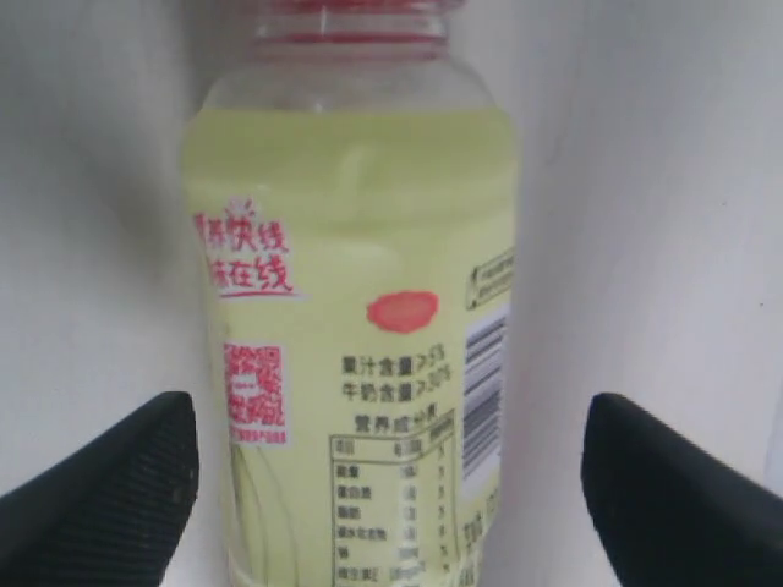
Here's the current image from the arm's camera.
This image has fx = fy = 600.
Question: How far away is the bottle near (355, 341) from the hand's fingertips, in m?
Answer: 0.031 m.

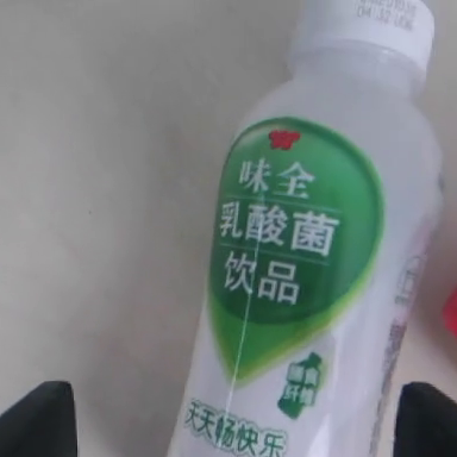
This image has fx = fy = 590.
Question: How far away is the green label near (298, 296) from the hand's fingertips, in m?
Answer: 0.036 m.

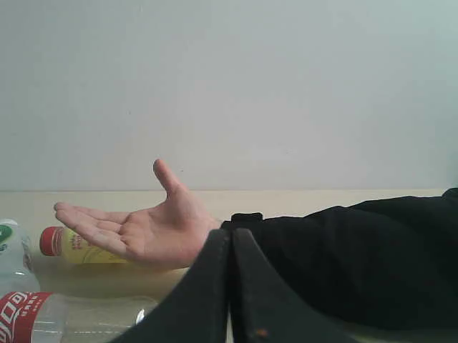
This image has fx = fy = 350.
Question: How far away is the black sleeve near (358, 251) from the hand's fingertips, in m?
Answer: 0.202 m.

